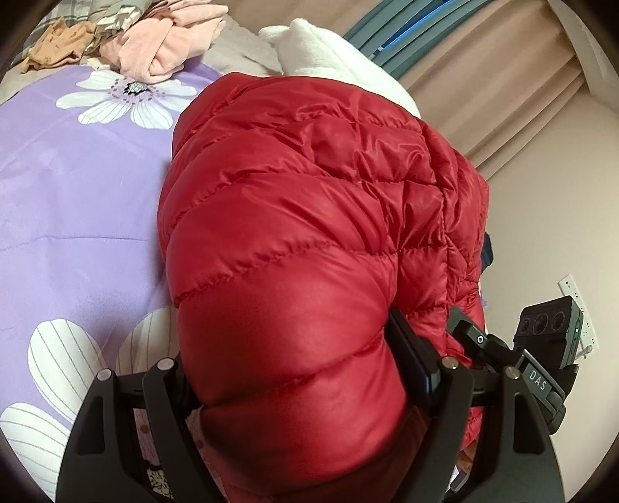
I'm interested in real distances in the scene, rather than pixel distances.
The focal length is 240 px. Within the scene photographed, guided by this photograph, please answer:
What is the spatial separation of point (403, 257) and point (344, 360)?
0.060 metres

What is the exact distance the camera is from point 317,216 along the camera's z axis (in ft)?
0.267

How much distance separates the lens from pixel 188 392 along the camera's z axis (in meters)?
0.065

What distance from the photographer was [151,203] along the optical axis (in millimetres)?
182

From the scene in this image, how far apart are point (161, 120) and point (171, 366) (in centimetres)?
31.8

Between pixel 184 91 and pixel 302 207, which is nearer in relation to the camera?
pixel 302 207

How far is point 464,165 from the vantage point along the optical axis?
122mm

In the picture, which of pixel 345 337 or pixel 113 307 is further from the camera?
pixel 113 307

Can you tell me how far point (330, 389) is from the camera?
60 mm

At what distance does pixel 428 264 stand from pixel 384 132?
0.068 m

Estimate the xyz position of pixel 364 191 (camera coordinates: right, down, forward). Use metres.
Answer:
(0.023, -0.026, 0.097)

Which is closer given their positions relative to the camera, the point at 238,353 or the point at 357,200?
the point at 238,353

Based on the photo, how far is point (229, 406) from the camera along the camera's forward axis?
6.0 centimetres

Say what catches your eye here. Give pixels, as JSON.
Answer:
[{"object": "bed", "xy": [77, 217]}, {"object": "pink garment", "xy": [162, 50]}]

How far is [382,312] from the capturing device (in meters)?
0.087

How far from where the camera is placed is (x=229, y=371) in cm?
6.1

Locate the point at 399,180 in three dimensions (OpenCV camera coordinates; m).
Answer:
(0.043, -0.035, 0.105)
